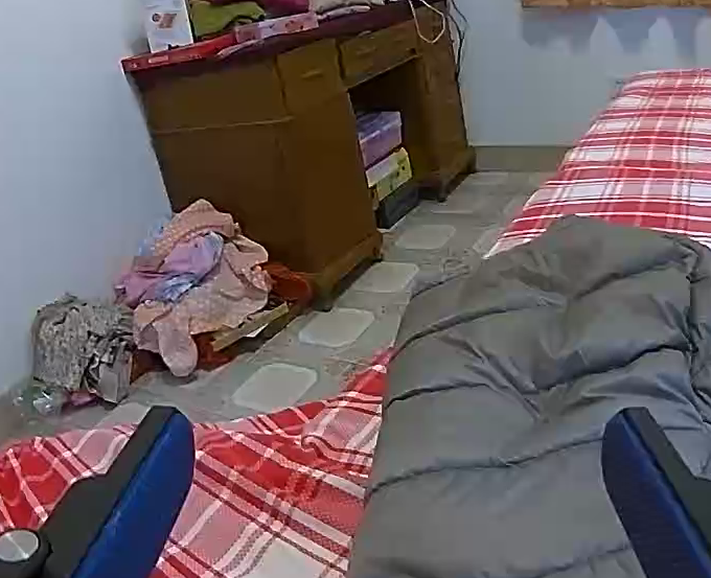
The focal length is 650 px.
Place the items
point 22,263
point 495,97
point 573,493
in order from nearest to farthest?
1. point 573,493
2. point 22,263
3. point 495,97

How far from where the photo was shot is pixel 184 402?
5.055 ft

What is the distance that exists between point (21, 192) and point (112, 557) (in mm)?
1717

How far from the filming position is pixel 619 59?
2093 millimetres

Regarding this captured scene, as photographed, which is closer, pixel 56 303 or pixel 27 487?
pixel 27 487

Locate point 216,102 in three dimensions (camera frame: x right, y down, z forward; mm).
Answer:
(-383, -501, 1678)

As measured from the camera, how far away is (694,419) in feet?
0.954

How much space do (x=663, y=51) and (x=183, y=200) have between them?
172.5 centimetres

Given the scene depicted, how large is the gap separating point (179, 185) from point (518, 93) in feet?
4.393

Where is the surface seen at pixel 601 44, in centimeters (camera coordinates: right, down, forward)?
(89.3, -88.4, 209.9)

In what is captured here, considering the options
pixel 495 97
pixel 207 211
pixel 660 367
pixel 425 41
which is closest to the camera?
pixel 660 367

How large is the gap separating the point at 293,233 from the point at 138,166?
544 mm

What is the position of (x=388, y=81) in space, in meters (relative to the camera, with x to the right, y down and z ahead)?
(0.113, -0.737, 2.201)

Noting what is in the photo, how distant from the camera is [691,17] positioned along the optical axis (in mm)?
1876

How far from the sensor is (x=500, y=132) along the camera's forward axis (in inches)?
98.14

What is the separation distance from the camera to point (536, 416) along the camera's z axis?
0.307m

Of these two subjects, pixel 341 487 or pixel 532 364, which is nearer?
pixel 532 364

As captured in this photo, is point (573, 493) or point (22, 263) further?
point (22, 263)

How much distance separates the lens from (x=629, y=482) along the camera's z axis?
9.9 cm

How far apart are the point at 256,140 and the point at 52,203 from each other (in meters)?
0.598

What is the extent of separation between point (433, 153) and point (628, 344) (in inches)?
81.25

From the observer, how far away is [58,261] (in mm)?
1662

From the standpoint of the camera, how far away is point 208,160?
1793mm
